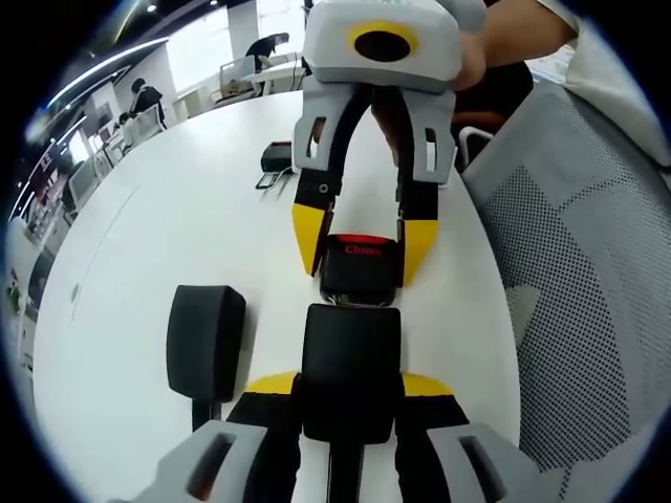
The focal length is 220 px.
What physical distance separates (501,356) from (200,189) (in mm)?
360

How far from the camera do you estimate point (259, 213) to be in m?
0.199

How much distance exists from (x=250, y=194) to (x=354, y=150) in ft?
0.465

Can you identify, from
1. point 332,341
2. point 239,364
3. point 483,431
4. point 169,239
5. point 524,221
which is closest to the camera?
point 483,431

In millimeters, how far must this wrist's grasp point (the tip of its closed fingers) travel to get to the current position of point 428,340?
57

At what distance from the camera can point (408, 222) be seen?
0.128 m

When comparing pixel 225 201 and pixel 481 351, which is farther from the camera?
pixel 225 201

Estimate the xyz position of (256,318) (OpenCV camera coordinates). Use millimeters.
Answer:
(-63, 36, 145)

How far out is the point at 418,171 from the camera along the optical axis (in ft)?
0.385

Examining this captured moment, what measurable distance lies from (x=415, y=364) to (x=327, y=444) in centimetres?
7.6

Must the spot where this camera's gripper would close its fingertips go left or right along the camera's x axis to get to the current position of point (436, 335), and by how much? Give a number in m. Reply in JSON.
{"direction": "right", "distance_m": 0.058}

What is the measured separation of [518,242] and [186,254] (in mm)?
321

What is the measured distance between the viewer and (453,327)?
14.0 cm

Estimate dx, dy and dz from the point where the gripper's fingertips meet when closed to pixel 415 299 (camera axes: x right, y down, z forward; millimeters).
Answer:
(46, -36, 37)

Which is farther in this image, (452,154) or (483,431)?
(452,154)

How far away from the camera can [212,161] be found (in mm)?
266

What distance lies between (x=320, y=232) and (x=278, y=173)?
5.22 inches

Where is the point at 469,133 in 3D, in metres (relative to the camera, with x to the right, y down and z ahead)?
(0.373, -0.404, 0.507)

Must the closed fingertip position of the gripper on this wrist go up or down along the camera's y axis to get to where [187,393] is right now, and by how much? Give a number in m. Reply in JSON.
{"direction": "down", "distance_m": 0.019}

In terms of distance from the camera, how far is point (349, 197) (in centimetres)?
20.8

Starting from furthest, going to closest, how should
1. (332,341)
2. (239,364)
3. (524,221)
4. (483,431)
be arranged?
(524,221) → (239,364) → (332,341) → (483,431)

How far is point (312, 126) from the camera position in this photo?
11.3 cm

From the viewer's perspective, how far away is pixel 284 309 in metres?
0.149

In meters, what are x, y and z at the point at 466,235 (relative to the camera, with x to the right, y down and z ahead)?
(0.112, -0.030, 0.184)

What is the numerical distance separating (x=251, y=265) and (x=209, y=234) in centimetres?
6.8

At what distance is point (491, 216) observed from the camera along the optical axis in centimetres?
20.5
